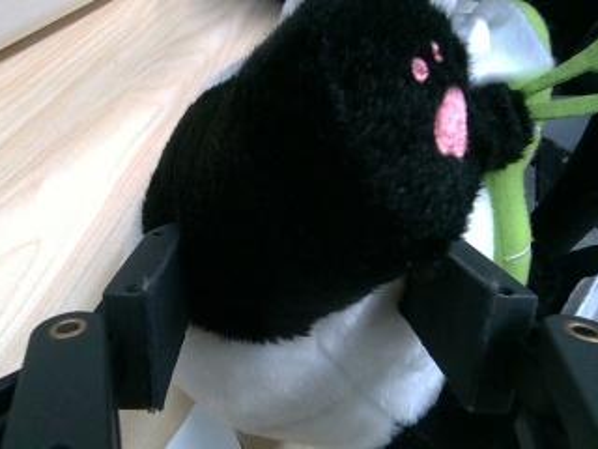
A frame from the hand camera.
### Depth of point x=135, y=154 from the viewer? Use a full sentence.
From the viewpoint of this photo, point x=135, y=154 is 23 centimetres away.

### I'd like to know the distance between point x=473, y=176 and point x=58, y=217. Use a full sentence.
A string stretched from point x=473, y=176 to point x=58, y=217 would measure 20 centimetres.

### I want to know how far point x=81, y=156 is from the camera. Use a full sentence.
In camera coordinates, point x=81, y=156 has a depth of 22 centimetres.

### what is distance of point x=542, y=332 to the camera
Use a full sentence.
The camera sees point x=542, y=332 at a depth of 7 centimetres.

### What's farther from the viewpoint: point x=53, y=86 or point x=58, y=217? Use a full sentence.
Ranking point x=53, y=86 and point x=58, y=217 by depth, the farther comes out as point x=53, y=86.

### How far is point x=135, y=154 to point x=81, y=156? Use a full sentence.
Measured point to point, point x=135, y=154 and point x=81, y=156 are 3 centimetres apart.

